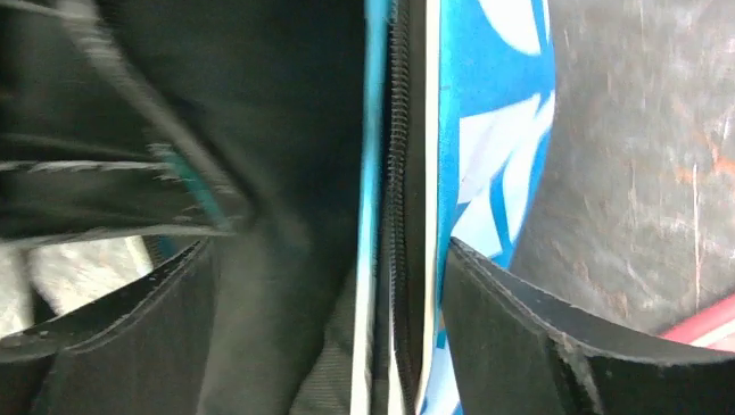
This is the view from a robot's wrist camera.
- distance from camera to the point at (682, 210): 10 inches
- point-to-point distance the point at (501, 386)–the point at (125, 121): 4 inches
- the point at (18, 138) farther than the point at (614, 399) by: 2 inches
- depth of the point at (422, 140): 5 inches
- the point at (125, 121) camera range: 5 inches
